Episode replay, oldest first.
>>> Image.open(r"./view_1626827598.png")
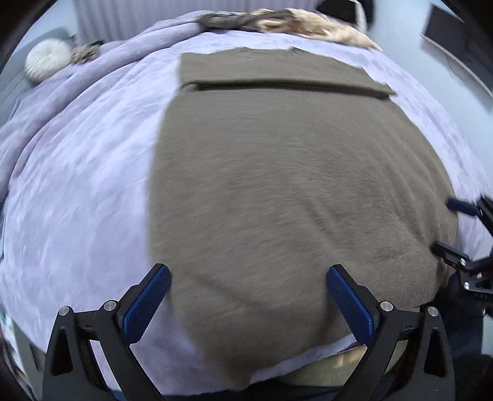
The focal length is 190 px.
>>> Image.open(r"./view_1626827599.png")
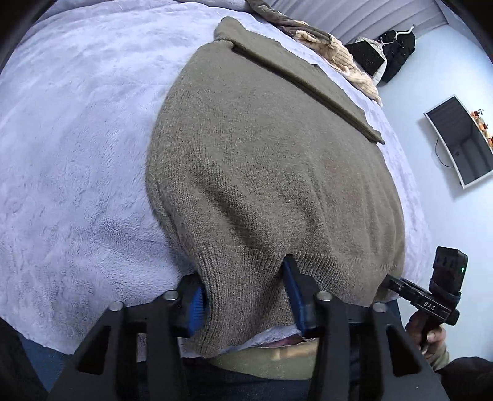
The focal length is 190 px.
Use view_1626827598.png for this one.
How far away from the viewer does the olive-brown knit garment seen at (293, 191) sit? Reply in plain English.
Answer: About 0.150 metres.
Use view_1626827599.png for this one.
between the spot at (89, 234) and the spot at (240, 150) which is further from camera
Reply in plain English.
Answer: The farther one is the spot at (240, 150).
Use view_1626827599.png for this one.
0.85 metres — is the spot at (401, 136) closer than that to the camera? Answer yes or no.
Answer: no
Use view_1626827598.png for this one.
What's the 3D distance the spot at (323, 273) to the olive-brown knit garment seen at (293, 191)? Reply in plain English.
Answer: 0.068 metres
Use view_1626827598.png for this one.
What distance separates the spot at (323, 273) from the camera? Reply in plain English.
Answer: Around 0.122 metres.
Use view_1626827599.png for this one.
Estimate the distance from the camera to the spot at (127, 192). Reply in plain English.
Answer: Looks like 0.088 metres.
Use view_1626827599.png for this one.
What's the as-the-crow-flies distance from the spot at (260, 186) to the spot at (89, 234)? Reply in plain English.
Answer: Looks like 0.109 metres.
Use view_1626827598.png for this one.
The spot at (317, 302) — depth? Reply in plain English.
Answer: Approximately 0.115 metres.
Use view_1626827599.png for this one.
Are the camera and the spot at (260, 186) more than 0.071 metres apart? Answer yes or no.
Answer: yes
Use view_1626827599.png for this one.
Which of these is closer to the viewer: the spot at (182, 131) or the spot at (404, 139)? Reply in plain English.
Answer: Looks like the spot at (182, 131).
